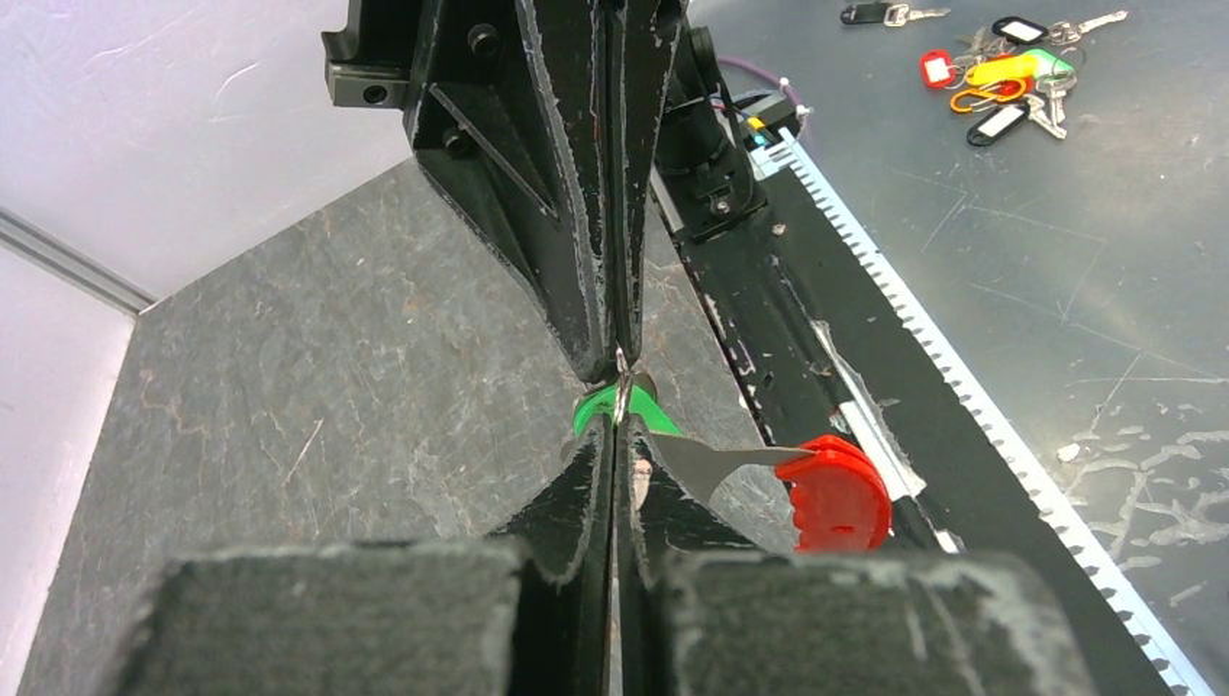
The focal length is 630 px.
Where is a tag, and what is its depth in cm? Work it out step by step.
Pixel: (1005, 119)
Opposite edges: (970, 143), (1024, 106)
Span in the image = sqrt((1024 - 970)^2 + (143 - 106)^2) = 65 px
Physical span ≈ 4.6 cm
Distance = focal length * physical span / span in the image = 630 * 4.6 / 65 = 44.6 cm
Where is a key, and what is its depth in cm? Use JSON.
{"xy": [1064, 35], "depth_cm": 48.4}
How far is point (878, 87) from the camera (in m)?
0.53
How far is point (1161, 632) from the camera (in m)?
0.29
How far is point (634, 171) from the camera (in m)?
0.14
